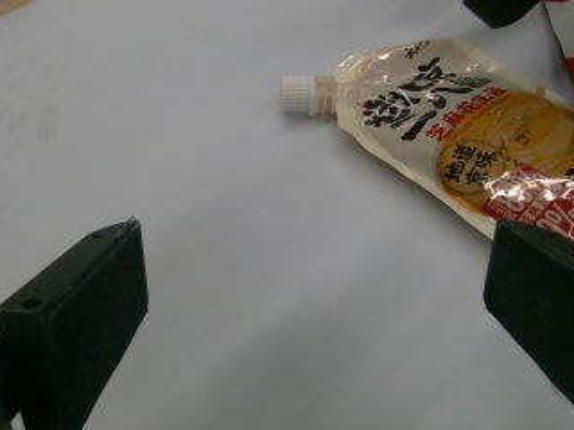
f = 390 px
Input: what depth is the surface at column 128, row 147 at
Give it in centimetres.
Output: 20.9 cm
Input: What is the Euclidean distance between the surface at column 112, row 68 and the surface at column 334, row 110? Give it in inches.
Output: 6.2 in
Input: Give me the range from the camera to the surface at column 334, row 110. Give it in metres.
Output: 0.194 m
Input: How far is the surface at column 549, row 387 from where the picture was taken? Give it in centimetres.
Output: 12.4 cm
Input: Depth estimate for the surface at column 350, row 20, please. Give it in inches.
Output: 9.8 in
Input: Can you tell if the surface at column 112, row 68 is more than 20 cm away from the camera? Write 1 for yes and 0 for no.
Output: 1
